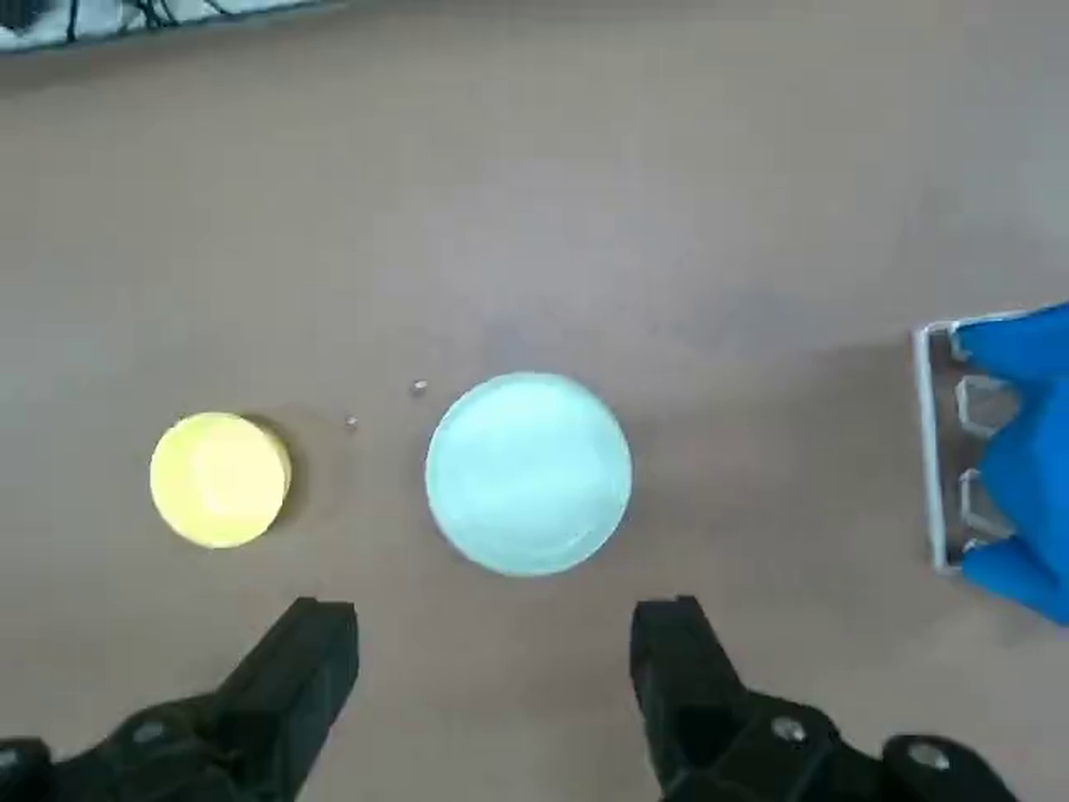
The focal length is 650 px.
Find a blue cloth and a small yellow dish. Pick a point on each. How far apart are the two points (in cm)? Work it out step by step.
Blue cloth: at (1021, 451), depth ~ 47.0 cm
Small yellow dish: at (217, 480), depth ~ 59.8 cm
Difference across the image ~ 65.4 cm
Depth difference = 59.8 - 47.0 = 12.8 cm
Distance = sqrt(difference across the image**2 + depth difference**2) = sqrt(65.4**2 + 12.8**2) = 66.6 cm
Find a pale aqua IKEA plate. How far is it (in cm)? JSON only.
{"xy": [526, 473], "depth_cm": 59.8}
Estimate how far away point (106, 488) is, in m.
0.61
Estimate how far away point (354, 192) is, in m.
0.58
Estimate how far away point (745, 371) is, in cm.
58.7
